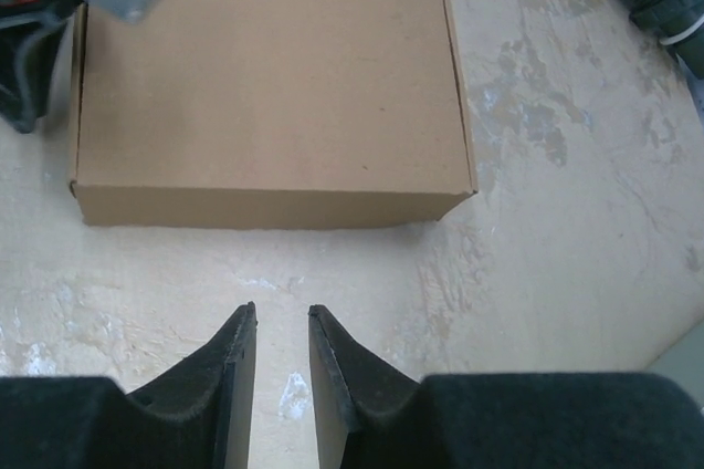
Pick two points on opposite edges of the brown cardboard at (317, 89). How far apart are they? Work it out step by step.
True size ≈ 25.9 cm
Endpoints: (73, 89), (462, 89)
Size in pixels = 462 − 73 = 389 px
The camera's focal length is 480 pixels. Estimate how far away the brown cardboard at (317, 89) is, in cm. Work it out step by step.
Distance = focal length × true size ÷ size in pixels = 480 × 25.9 ÷ 389 = 32.0 cm
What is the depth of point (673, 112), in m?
0.47
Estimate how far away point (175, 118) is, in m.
0.29
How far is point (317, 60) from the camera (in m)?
0.32
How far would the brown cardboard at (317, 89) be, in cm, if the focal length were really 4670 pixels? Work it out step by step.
Distance = focal length × true size ÷ size in pixels = 4670 × 25.9 ÷ 389 = 310.9 cm
